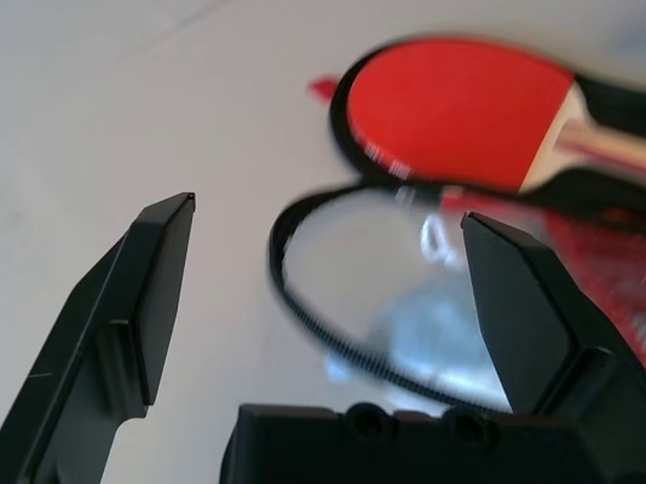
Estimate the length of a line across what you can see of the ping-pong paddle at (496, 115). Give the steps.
Real span: about 18.1 cm
Edges: (349, 96), (626, 133)
Apparent span = sqrt((626 - 349)^2 + (133 - 96)^2) = 279 px
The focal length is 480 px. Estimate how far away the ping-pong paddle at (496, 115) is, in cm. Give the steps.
Depth = focal length * real span / apparent span = 480 * 18.1 / 279 = 31.1 cm
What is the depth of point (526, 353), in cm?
9.3
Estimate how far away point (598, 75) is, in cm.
34.0
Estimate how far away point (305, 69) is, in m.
0.377
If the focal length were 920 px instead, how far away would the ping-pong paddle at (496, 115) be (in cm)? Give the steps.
Depth = focal length * real span / apparent span = 920 * 18.1 / 279 = 59.7 cm
